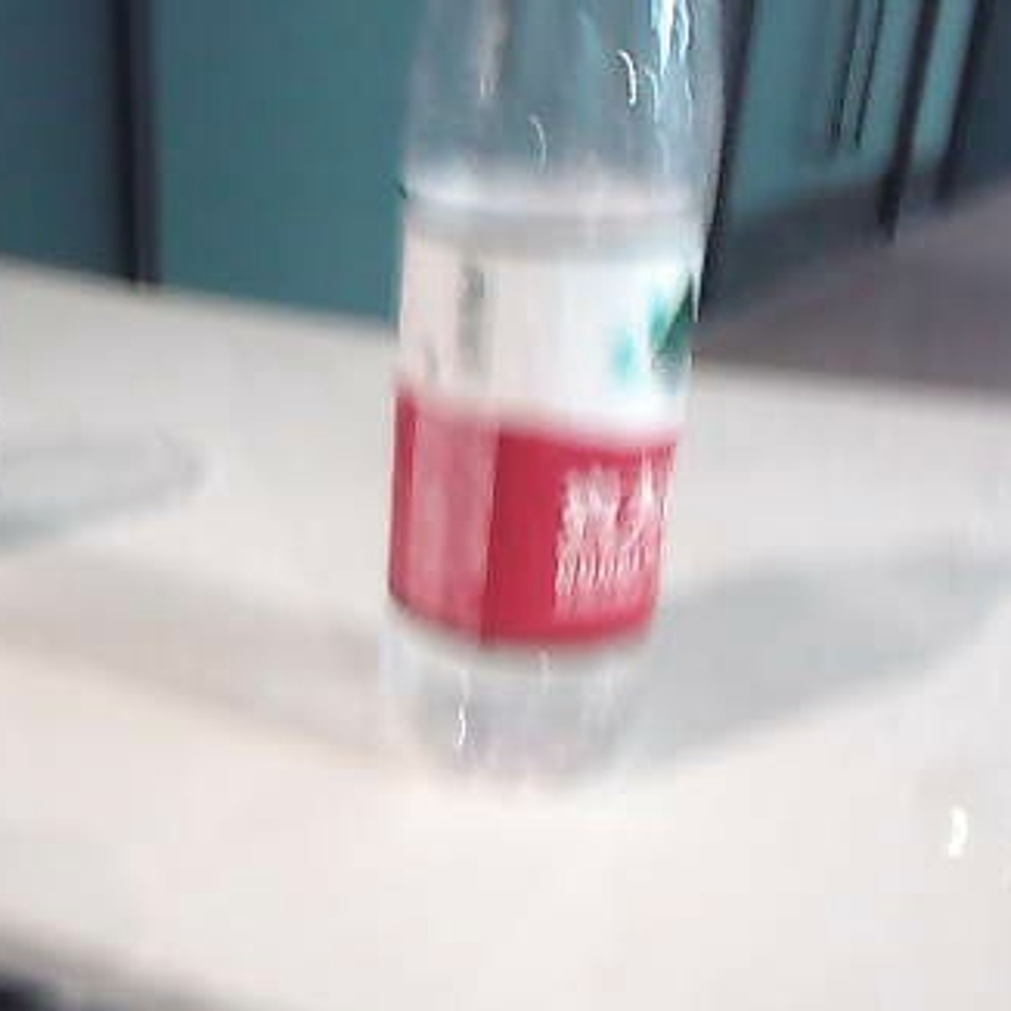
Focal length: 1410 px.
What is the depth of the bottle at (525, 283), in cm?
29.3
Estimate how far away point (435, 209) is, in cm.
28.9
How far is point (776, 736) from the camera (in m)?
0.355
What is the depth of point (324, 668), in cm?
38.0
